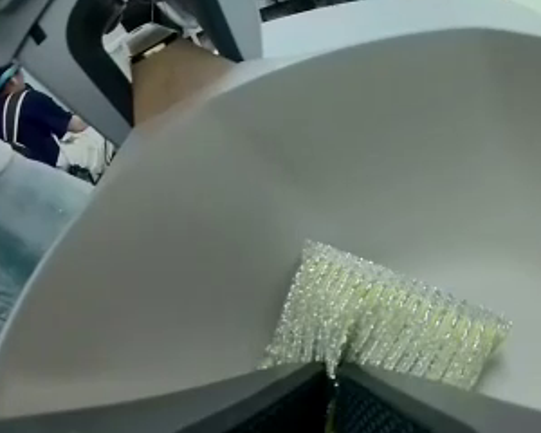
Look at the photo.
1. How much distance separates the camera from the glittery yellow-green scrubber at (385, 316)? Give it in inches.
4.4in, roughly.
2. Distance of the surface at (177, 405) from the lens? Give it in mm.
Roughly 67mm.
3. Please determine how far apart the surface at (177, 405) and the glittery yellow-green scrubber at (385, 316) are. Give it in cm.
I'd say 9.2cm.
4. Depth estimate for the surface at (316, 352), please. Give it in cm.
Its depth is about 11.9cm.
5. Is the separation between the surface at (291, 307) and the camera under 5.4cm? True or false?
False.
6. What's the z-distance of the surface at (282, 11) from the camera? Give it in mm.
Depth: 3350mm.
